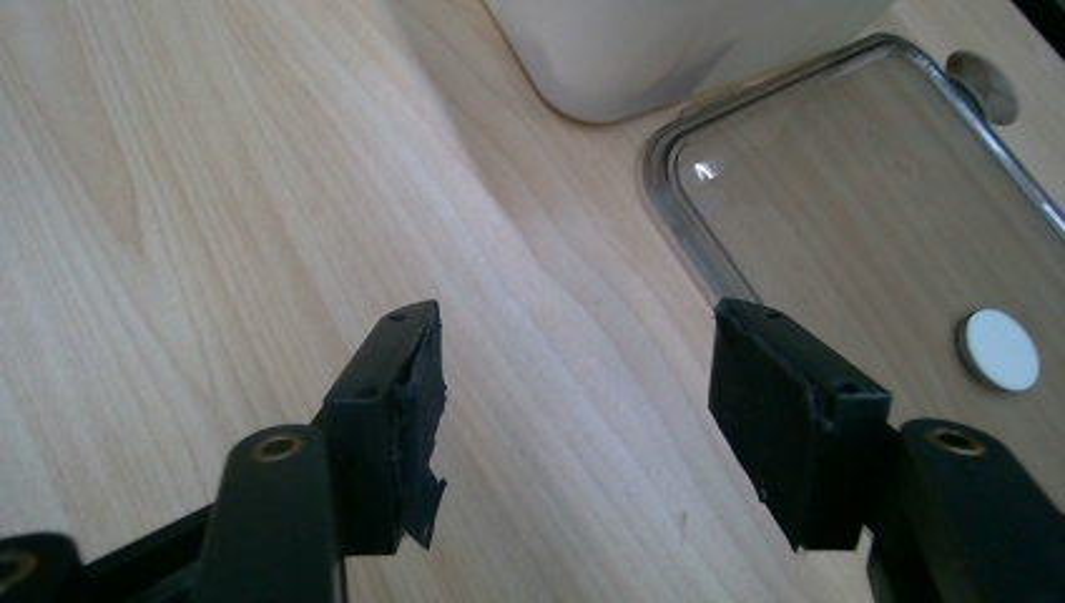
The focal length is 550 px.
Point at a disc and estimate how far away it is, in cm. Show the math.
Pixel: (998, 347)
Edge pixels: (971, 312), (1024, 391)
Apparent span = sqrt((1024 - 971)**2 + (391 - 312)**2) = 95 px
True span ~ 3.8 cm
Depth = focal length * true span / apparent span = 550 * 3.8 / 95 = 22.0 cm
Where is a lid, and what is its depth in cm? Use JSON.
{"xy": [852, 189], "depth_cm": 24.3}
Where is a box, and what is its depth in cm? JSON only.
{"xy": [666, 43], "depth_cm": 17.0}
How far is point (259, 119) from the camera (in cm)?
18.1
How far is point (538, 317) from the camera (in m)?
0.18
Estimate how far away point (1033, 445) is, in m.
0.22
